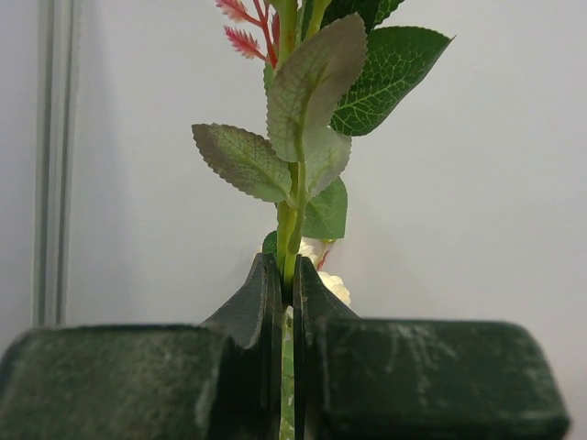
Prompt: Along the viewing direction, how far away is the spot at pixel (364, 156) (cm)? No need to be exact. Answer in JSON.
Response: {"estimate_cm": 42}

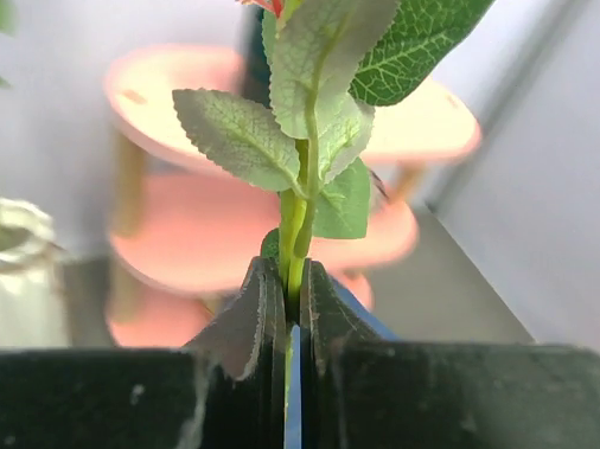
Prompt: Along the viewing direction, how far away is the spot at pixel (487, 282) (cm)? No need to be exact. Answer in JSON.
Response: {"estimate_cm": 91}

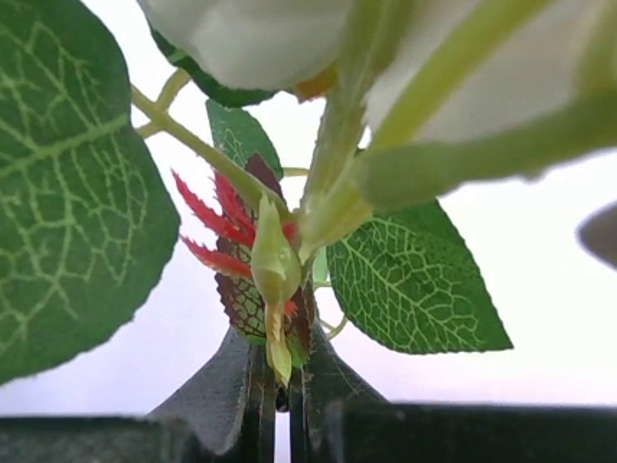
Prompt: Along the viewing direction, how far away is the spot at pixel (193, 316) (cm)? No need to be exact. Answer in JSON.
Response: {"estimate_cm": 58}

